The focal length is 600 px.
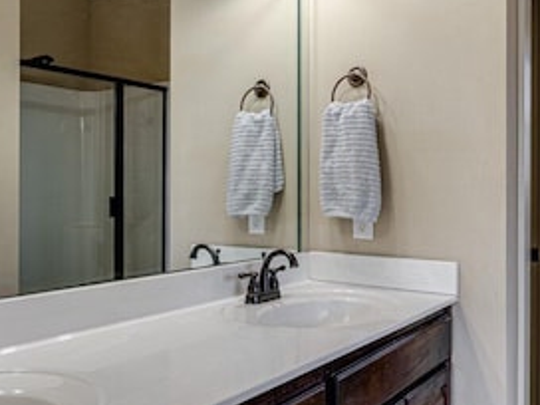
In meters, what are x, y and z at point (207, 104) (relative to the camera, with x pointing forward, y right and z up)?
(1.97, -0.20, 0.33)

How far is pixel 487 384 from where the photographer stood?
184 centimetres

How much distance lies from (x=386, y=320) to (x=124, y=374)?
717 millimetres

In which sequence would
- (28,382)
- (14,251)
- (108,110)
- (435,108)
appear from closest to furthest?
(28,382) < (14,251) < (108,110) < (435,108)

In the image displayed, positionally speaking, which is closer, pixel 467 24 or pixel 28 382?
pixel 28 382

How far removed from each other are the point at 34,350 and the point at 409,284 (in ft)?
3.84

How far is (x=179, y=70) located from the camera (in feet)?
6.11

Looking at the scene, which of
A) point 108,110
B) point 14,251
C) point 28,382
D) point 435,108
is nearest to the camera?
point 28,382

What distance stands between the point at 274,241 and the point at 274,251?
3.3 inches

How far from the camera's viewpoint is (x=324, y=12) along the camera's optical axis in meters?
2.18

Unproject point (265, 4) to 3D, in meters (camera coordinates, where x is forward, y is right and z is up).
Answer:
(2.15, -0.02, 0.72)

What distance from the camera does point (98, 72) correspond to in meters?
1.57

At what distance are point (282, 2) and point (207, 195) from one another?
2.61ft

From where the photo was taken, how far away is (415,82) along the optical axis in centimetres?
195

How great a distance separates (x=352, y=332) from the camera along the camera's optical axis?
1433mm

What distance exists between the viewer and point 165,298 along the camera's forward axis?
5.49 feet

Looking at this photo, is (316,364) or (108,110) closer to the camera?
(316,364)

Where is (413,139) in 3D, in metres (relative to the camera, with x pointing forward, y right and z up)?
(1.96, 0.48, 0.21)

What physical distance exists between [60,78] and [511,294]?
1.43 meters

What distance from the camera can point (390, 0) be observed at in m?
2.01

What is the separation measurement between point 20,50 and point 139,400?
848mm

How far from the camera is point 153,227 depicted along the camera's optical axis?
173 cm

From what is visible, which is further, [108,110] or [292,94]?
[292,94]
